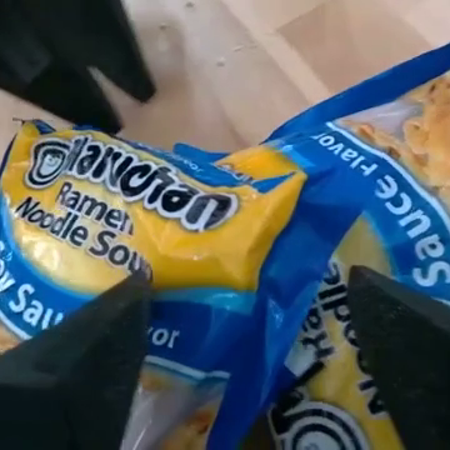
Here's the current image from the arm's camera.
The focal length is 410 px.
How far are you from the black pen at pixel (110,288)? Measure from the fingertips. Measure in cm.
no black pen in view

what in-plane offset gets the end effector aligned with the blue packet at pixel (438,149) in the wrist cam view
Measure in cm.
5.2 to the right, then 3.6 up

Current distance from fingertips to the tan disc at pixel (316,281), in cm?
no tan disc visible

